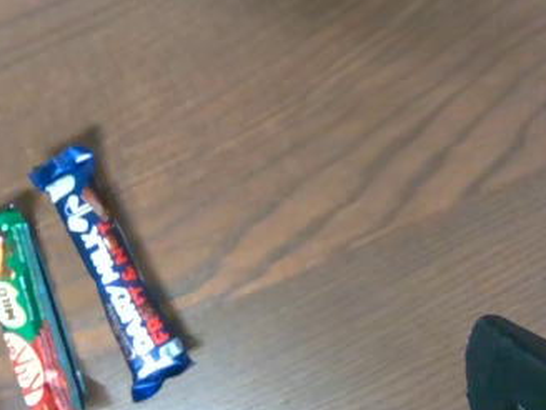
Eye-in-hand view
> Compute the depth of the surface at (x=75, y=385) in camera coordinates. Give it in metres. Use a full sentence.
The camera is separated from the surface at (x=75, y=385) by 0.309m.
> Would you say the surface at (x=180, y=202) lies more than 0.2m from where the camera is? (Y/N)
Y
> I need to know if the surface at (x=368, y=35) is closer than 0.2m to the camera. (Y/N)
N
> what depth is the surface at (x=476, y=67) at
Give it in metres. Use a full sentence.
From the viewpoint of this photo, the surface at (x=476, y=67) is 0.323m away.
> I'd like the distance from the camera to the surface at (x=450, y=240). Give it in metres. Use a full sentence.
In camera coordinates, the surface at (x=450, y=240) has a depth of 0.315m.
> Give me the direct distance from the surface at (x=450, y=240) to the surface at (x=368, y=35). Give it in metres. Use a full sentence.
The Euclidean distance from the surface at (x=450, y=240) to the surface at (x=368, y=35) measures 0.127m.
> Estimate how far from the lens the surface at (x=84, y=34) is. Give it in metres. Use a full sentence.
In this image, the depth of the surface at (x=84, y=34) is roughly 0.330m.
